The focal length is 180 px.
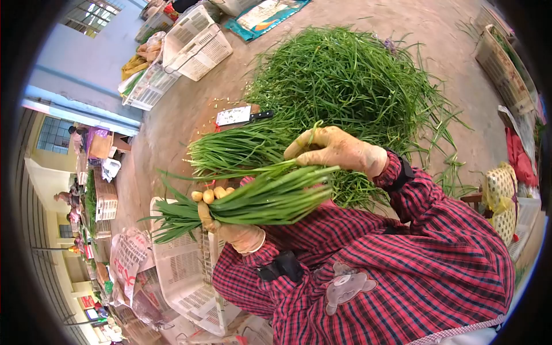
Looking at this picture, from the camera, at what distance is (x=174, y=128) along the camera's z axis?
123.5 centimetres

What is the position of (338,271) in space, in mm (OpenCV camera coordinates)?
(99, 180, 269)

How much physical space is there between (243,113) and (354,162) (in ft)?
1.797

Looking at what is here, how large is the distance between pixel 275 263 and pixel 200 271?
1.045m

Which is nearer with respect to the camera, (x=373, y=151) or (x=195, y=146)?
(x=373, y=151)

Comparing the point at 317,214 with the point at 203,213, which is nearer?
the point at 203,213

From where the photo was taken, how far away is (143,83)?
3.600 feet

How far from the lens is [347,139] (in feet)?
0.912

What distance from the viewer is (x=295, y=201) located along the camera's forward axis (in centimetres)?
30.7

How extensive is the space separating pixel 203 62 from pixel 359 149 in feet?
4.414

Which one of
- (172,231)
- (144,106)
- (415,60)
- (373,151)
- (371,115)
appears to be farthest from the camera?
(144,106)

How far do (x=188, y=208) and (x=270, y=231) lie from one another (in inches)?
7.78

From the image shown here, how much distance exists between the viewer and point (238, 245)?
33.1 centimetres

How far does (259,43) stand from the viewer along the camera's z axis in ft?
3.489

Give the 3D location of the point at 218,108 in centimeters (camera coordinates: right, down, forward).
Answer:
(-29.6, -28.7, 74.6)

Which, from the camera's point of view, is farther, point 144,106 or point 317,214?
point 144,106

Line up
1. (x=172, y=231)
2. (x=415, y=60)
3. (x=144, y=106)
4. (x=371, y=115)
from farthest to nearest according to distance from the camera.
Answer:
(x=144, y=106), (x=415, y=60), (x=371, y=115), (x=172, y=231)

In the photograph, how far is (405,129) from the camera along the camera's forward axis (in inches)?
26.98

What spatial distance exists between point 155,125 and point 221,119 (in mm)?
1216

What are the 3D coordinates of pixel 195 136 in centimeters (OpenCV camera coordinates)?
(-42.8, -16.8, 77.8)

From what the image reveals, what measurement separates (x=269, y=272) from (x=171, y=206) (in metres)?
0.248

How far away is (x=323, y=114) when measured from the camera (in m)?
0.744

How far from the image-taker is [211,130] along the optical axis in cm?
73.4
